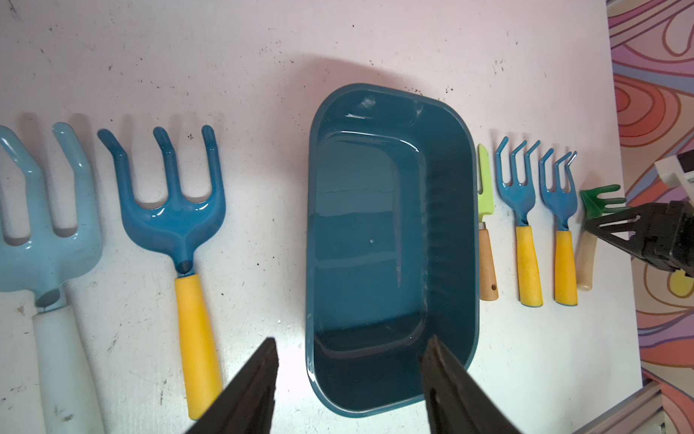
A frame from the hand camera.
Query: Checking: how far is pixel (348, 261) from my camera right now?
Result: about 25.8 cm
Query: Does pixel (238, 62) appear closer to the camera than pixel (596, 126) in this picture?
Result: yes
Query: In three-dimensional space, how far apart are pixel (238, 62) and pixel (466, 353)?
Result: about 32.9 cm
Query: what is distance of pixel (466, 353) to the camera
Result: about 23.7 cm
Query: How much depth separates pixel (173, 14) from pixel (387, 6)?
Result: about 7.7 cm
